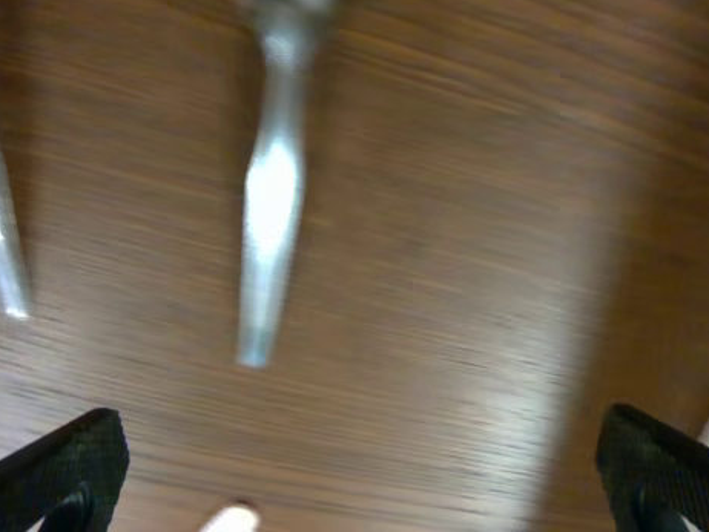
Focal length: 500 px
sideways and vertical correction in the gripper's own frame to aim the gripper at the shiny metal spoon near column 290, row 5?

Left 2 cm, up 7 cm.

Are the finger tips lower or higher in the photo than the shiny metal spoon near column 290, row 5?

Lower.

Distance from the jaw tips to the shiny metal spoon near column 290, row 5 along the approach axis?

7 cm.

